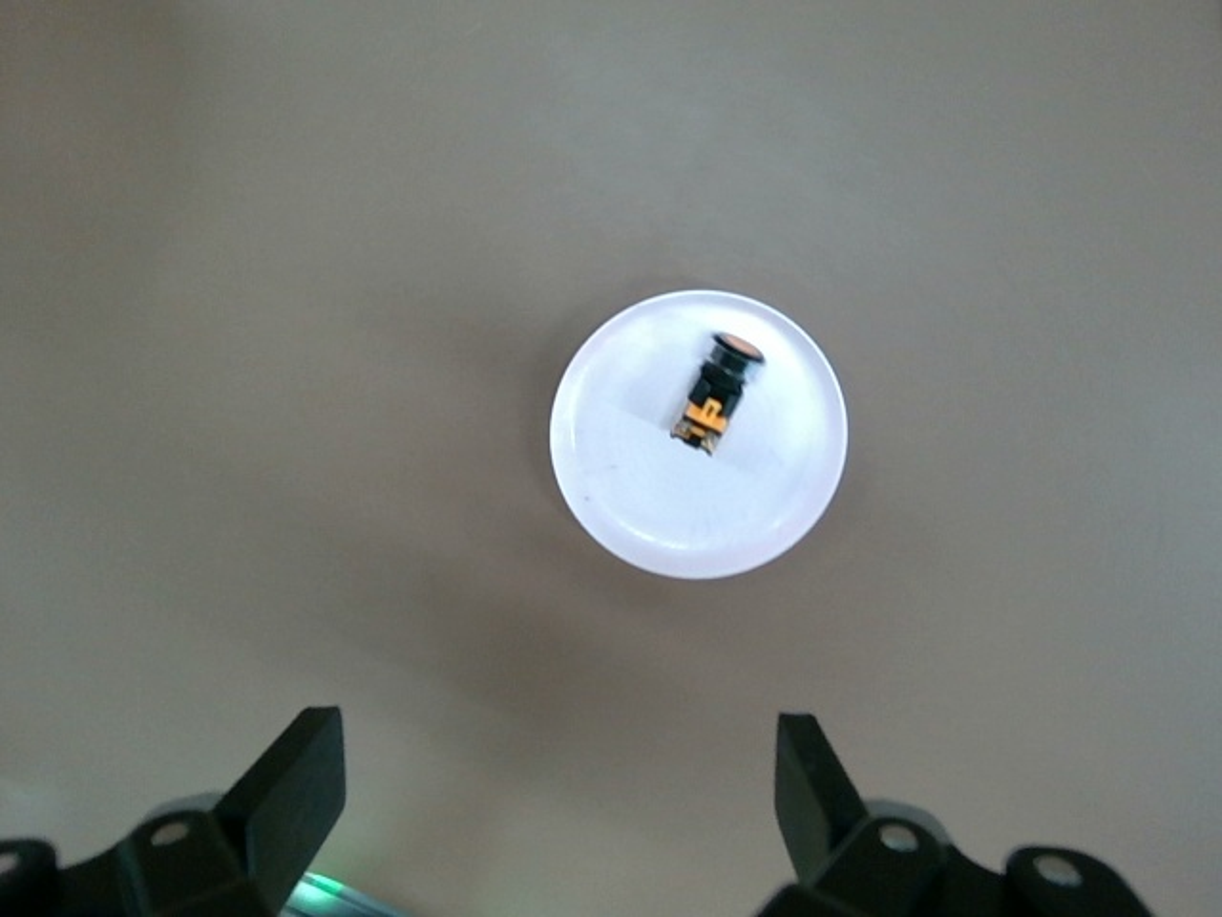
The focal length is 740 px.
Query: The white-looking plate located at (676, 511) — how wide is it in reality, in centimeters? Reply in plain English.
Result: The true width of the white-looking plate located at (676, 511) is 18.5 centimeters.
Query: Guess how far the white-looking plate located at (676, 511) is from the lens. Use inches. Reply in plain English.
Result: From the lens, the white-looking plate located at (676, 511) is about 19.4 inches away.
